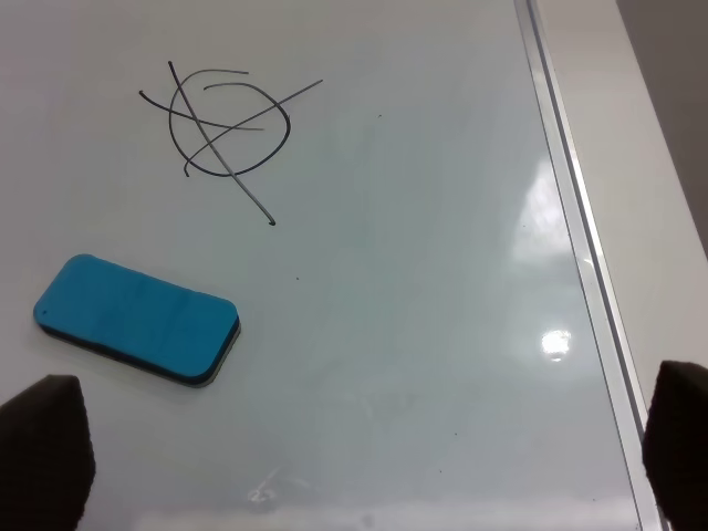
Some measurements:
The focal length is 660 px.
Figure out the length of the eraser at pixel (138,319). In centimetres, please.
10.9 centimetres

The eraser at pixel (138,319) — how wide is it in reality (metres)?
0.051 metres

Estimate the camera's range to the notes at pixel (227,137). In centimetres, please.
48.2 centimetres

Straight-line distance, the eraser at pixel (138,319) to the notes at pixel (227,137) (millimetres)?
164 millimetres

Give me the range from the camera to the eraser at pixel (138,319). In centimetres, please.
37.8 centimetres

